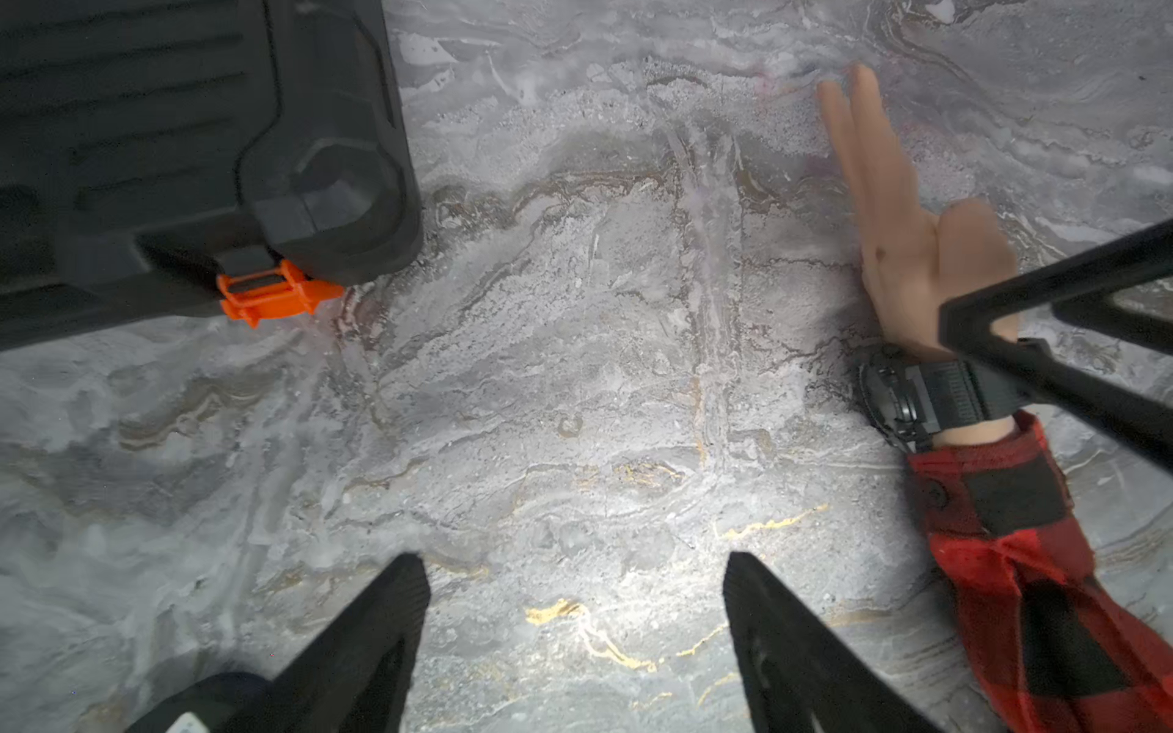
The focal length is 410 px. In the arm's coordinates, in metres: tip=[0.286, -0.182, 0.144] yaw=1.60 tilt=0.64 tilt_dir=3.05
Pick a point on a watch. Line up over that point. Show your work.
Watch: at (922, 398)
Where the gripper would land: (557, 487)
Error right in the picture ≈ 0.178 m
Error up in the picture ≈ 0.043 m
Picture right, in the arm's axes = (cos(yaw), sin(yaw)) = (cos(1.60), sin(1.60)) = (-0.029, 1.000)
Picture up, in the arm's axes = (-sin(yaw), cos(yaw)) = (-1.000, -0.029)
Move = error right * picture right + error up * picture up = 0.178 * (-0.029, 1.000) + 0.043 * (-1.000, -0.029) = (-0.048, 0.177) m
Target = tip + move = (0.286, -0.182) + (-0.048, 0.177) = (0.238, -0.005) m
Distance to move = sqrt((-0.048)^2 + 0.177^2) = 0.183 m
Already lined up (within 0.02 m)? 0.183 >= 0.02, so no
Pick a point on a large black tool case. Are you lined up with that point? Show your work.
Large black tool case: at (205, 164)
Where the gripper would land: (557, 487)
Error right in the picture ≈ -0.136 m
Error up in the picture ≈ 0.124 m
Picture right, in the arm's axes = (cos(yaw), sin(yaw)) = (cos(1.60), sin(1.60)) = (-0.029, 1.000)
Picture up, in the arm's axes = (-sin(yaw), cos(yaw)) = (-1.000, -0.029)
Move = error right * picture right + error up * picture up = -0.136 * (-0.029, 1.000) + 0.124 * (-1.000, -0.029) = (-0.120, -0.140) m
Target = tip + move = (0.286, -0.182) + (-0.120, -0.140) = (0.166, -0.322) m
Distance to move = sqrt((-0.120)^2 + (-0.140)^2) = 0.184 m
Lined up (within 0.02 m)? 0.184 >= 0.02, so no
